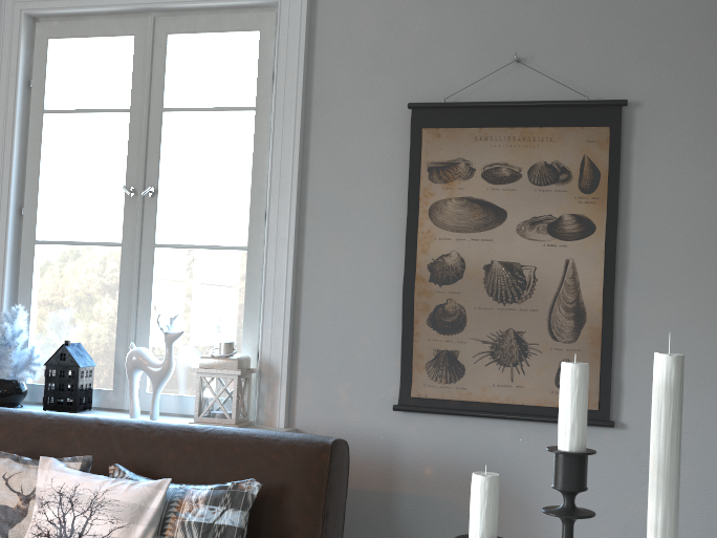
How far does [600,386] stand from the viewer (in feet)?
10.4

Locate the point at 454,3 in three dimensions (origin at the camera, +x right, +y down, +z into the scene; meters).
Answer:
(0.36, -0.99, 3.46)

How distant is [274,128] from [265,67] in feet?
0.88

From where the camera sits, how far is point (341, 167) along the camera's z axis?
11.7ft

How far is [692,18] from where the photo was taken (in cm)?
319

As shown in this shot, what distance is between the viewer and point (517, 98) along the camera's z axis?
132 inches

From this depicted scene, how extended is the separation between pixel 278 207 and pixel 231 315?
0.48 meters

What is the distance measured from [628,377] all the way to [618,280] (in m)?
0.34

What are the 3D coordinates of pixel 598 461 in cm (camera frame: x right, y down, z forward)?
(83, 67, 319)

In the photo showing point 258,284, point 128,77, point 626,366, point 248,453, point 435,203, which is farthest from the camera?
point 128,77

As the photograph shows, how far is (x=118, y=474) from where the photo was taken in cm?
292

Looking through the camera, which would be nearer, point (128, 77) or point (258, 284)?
point (258, 284)

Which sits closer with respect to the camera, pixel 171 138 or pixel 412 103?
pixel 412 103

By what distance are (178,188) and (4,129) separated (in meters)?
0.84

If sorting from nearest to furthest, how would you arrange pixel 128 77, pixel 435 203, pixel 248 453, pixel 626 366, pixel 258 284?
pixel 248 453, pixel 626 366, pixel 435 203, pixel 258 284, pixel 128 77

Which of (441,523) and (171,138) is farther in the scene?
(171,138)

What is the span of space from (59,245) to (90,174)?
33 centimetres

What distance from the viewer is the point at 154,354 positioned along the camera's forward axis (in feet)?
12.5

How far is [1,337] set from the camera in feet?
12.3

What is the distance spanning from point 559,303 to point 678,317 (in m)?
0.41

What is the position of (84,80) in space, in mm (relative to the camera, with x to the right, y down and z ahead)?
(-1153, -795, 3988)

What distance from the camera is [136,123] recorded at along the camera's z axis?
389cm

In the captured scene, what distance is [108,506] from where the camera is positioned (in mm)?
2725
